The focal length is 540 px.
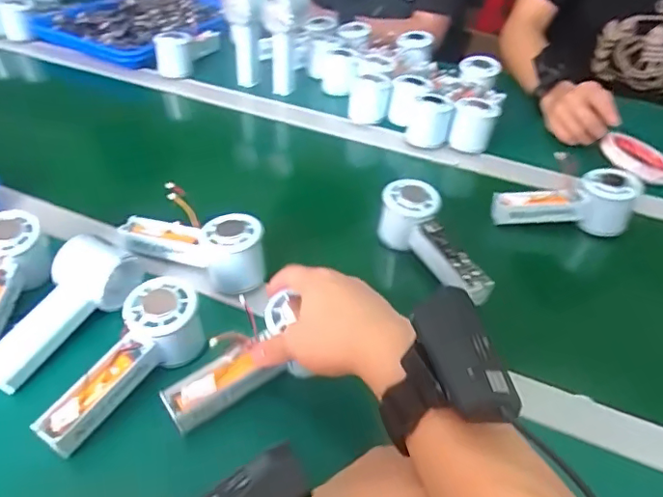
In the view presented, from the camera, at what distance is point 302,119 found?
2.706 feet

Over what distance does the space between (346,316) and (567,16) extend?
0.89 meters

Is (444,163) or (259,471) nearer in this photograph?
(259,471)

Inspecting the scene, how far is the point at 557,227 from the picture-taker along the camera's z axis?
2.097 ft

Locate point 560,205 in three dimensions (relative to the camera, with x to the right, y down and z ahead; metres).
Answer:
(0.262, -0.050, 0.623)

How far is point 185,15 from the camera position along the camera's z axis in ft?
3.49

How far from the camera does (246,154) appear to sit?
96.6 centimetres

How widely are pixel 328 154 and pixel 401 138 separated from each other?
0.12m

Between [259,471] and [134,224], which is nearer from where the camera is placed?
[259,471]

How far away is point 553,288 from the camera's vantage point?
2.328ft

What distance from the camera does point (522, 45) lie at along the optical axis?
1.04 meters

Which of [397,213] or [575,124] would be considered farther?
[575,124]

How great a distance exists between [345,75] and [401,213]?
1.263 ft

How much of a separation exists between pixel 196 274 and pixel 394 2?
3.076 feet

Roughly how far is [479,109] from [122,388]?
554 millimetres

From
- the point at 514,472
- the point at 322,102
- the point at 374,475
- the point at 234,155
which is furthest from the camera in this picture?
the point at 234,155

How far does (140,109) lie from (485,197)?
0.64 meters

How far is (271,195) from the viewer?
1.04m

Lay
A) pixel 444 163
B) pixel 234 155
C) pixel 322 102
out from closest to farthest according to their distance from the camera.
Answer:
pixel 444 163 < pixel 322 102 < pixel 234 155

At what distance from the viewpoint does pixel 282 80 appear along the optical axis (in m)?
1.02

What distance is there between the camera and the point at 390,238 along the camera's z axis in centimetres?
60.6

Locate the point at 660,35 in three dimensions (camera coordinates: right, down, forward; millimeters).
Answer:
(559, -362, 927)

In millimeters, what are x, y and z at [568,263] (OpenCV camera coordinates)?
(295, 19, 676)
